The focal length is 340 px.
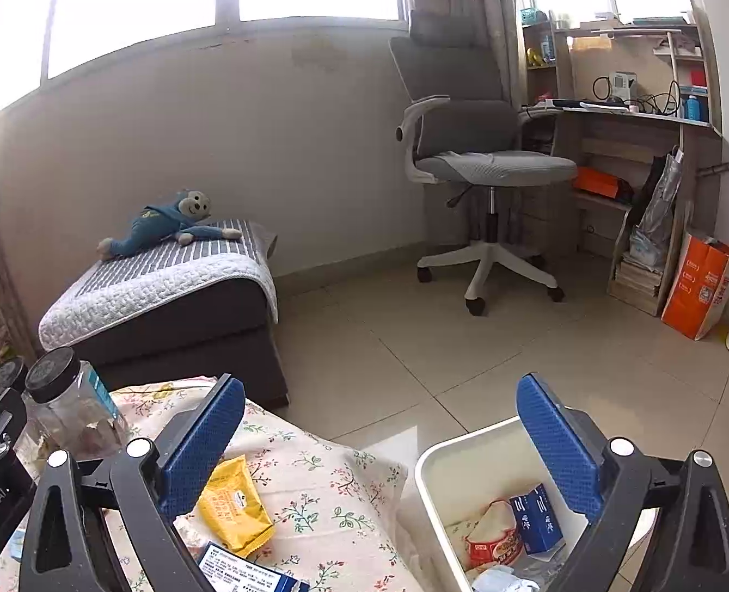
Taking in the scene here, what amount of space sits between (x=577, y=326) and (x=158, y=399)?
1101mm

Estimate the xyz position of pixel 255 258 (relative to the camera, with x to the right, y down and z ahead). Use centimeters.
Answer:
(-23.6, -8.0, 70.0)

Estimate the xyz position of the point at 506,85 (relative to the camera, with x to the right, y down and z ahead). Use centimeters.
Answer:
(59.0, -88.9, 112.3)

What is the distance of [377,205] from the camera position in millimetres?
1344

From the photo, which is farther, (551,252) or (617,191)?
(551,252)

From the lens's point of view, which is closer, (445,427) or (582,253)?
(445,427)

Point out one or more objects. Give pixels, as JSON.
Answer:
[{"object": "bin", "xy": [437, 495]}]

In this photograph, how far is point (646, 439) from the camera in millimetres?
496

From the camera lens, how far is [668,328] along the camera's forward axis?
787 mm

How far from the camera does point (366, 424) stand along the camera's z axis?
2.345 feet

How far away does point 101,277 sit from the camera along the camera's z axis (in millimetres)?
630

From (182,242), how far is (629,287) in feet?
4.732

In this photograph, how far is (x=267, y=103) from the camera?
3.334ft

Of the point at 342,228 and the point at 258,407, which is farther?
the point at 342,228

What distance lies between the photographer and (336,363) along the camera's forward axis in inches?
36.01

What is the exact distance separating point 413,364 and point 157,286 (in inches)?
25.56

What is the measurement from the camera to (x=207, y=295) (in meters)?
0.576

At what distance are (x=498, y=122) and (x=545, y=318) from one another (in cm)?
77.1
